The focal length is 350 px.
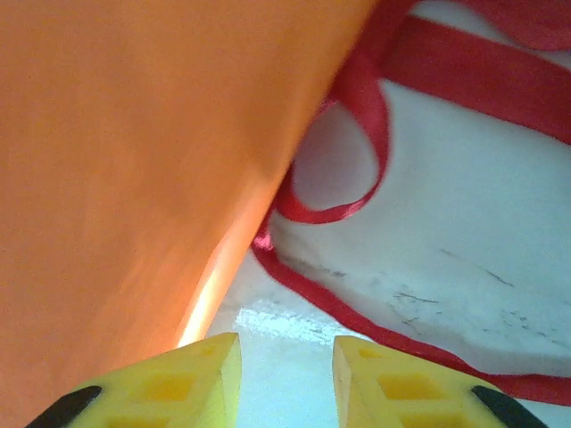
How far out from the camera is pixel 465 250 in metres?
0.114

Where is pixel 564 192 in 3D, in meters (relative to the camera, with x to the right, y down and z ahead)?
(0.083, -0.007, 0.104)

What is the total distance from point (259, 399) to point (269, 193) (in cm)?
9.1

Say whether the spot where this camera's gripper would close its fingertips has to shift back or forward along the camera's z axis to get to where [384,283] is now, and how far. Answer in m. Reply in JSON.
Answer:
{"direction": "forward", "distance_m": 0.030}

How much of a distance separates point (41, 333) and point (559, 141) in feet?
0.737

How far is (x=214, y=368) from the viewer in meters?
0.071

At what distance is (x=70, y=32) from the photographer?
0.442 feet

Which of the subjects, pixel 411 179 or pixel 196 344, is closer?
pixel 196 344

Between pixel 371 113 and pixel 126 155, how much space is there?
0.315 ft

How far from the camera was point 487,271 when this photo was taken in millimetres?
114

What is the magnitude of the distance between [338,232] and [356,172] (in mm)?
22

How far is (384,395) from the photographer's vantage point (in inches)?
2.47

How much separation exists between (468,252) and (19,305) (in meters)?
0.198

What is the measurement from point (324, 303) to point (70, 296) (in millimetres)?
118

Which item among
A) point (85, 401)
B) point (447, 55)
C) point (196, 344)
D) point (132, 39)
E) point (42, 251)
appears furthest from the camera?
point (42, 251)

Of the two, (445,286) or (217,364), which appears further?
(445,286)

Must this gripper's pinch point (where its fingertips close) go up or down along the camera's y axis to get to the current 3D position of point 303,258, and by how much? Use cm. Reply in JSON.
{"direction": "up", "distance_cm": 2.1}

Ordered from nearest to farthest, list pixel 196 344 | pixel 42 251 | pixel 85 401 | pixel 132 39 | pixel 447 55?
pixel 85 401
pixel 196 344
pixel 447 55
pixel 132 39
pixel 42 251

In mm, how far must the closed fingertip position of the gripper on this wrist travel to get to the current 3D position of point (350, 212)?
45

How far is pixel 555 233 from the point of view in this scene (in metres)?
0.107

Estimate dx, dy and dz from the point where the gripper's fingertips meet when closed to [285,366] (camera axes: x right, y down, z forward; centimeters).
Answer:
(-0.1, 2.4, 4.7)

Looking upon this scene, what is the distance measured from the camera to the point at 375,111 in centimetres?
10.5

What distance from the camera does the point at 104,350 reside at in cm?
16.2

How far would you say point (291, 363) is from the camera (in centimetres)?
13.9

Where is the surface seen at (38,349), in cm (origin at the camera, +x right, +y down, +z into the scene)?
(-12.2, 6.6, 17.2)

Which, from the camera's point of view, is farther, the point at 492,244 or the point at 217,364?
the point at 492,244

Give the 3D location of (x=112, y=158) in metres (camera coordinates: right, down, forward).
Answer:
(-0.070, -0.024, 0.141)
